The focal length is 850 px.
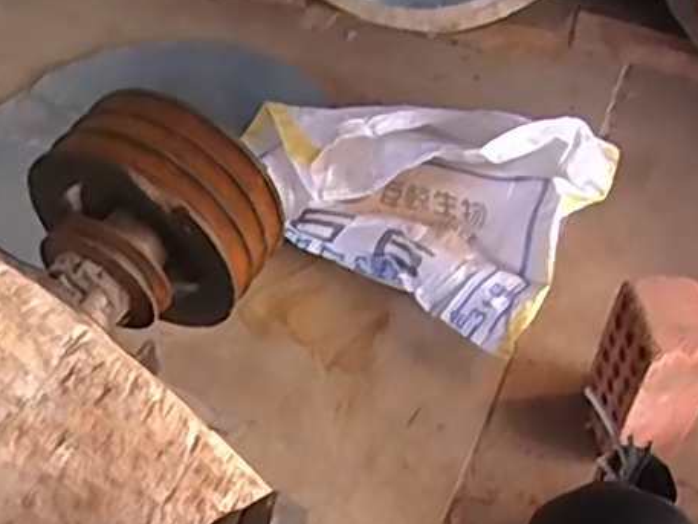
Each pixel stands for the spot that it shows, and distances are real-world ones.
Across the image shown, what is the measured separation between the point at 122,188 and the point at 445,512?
53.5cm

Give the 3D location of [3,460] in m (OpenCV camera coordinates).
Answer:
(-0.130, 0.075, 0.326)

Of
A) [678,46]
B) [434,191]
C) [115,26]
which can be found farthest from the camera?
[115,26]

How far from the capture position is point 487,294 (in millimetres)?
1056

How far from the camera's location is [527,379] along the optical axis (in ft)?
3.462

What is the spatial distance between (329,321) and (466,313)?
183 mm

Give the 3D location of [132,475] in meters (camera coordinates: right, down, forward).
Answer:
(-0.088, 0.087, 0.350)

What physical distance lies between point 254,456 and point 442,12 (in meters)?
0.717

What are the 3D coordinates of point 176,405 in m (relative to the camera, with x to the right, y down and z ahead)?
(-0.075, 0.062, 0.373)

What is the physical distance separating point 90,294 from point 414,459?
491 millimetres

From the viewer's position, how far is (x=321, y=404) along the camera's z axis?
3.415 ft

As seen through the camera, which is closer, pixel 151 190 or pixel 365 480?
pixel 151 190

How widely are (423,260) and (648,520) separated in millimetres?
609

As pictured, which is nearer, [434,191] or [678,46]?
[434,191]

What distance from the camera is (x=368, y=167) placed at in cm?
118.4

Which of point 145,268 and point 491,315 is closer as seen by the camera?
point 145,268

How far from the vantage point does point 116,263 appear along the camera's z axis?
2.107ft

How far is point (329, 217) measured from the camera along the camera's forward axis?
1.152 meters

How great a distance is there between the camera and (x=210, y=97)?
1446mm

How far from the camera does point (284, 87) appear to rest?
4.571ft

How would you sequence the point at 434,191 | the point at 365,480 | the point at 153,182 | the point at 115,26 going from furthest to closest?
the point at 115,26, the point at 434,191, the point at 365,480, the point at 153,182

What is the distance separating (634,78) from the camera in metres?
1.425

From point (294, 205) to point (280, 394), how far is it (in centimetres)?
27.7
